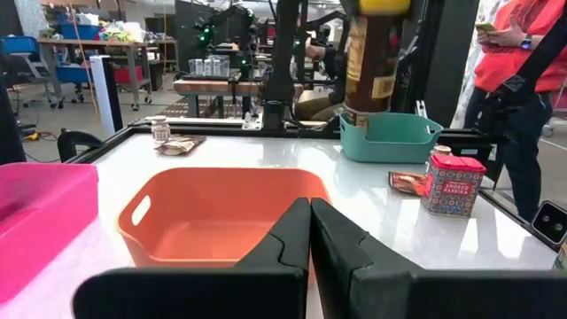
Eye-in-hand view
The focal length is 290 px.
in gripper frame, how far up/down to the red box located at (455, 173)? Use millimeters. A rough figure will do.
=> 97mm down
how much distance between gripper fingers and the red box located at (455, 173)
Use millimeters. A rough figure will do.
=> 373mm
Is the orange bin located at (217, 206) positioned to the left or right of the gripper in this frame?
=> left
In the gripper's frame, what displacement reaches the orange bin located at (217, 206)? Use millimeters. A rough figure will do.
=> 100mm left, 129mm down and 239mm forward
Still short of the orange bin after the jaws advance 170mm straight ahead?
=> yes
